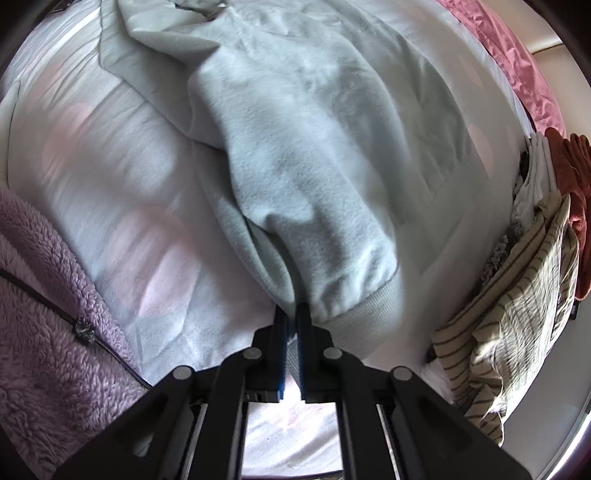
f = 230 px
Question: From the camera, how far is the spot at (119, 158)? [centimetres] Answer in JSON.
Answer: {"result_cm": 12.3}

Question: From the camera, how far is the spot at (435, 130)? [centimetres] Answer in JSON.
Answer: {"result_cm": 17.2}

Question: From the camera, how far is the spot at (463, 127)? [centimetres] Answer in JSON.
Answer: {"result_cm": 17.1}

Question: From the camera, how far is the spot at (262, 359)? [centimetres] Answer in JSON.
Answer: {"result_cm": 7.3}

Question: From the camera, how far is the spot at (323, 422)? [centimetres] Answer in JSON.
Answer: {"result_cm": 16.8}

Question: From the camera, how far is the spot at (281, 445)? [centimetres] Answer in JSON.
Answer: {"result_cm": 16.0}

